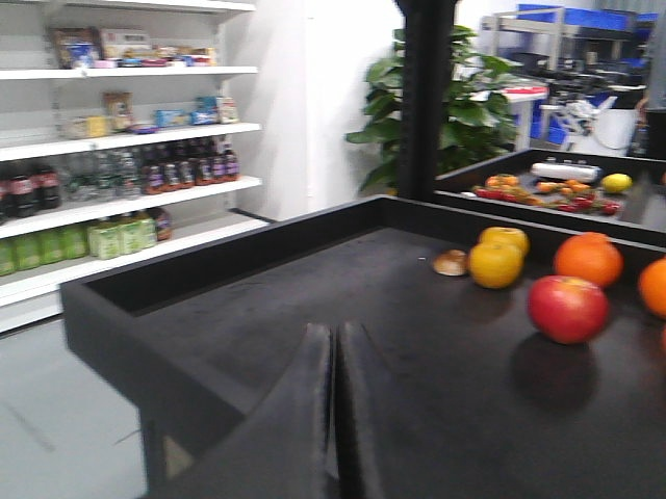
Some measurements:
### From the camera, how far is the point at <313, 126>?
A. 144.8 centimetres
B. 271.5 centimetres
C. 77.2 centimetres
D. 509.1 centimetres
B

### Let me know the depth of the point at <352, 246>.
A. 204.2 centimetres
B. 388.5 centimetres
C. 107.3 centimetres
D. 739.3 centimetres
C

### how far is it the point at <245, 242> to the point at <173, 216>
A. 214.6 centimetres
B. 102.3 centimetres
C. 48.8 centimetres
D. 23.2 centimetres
A

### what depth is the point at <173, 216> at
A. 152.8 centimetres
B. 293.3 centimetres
B

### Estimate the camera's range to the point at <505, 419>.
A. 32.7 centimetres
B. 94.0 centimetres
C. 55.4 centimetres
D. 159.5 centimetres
C

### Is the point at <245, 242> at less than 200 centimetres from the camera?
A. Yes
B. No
A

